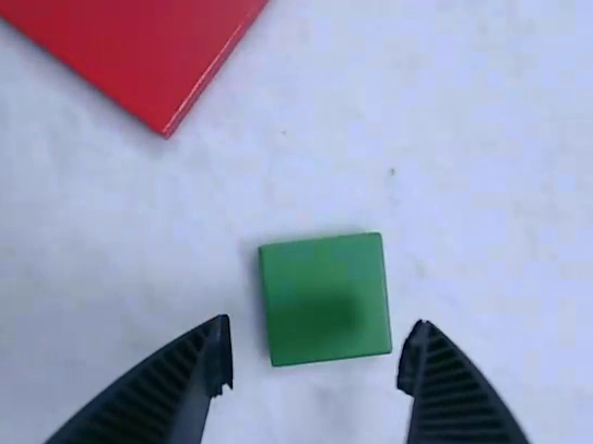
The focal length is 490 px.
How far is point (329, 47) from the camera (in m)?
0.140
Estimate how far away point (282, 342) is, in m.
0.142
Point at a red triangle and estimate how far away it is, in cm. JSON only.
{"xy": [129, 45], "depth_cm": 13.5}
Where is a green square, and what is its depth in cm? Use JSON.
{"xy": [322, 298], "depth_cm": 13.9}
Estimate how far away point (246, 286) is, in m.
0.147
